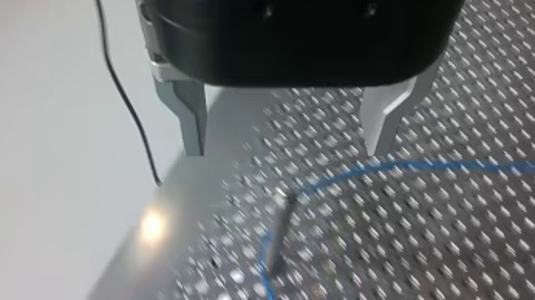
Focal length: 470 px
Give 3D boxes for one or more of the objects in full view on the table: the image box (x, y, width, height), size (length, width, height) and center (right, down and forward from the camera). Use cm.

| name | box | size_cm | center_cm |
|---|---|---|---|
| gray metal rod | [266, 192, 32, 85] | [1.1, 1.0, 15.7] | [0.7, 6.0, 30.2] |

